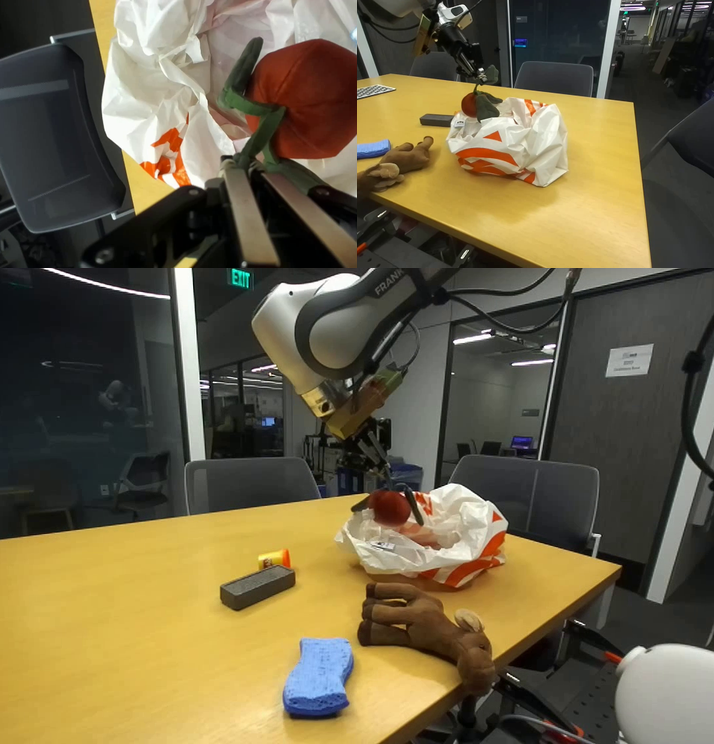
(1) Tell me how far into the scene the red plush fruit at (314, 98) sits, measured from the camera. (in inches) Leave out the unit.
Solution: 5.4
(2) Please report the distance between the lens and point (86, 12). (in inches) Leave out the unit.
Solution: 81.5
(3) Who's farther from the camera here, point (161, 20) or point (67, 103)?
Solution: point (67, 103)
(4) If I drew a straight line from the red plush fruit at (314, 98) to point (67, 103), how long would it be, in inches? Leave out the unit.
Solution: 29.9
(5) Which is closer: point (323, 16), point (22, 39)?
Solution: point (323, 16)
